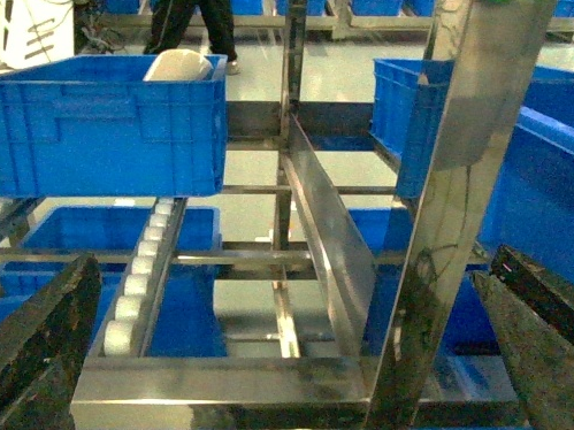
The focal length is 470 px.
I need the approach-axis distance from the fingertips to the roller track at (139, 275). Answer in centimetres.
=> 27.9
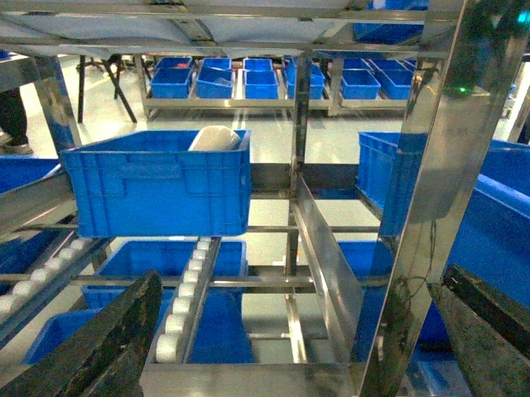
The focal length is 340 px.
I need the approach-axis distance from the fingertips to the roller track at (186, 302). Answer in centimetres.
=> 24.3
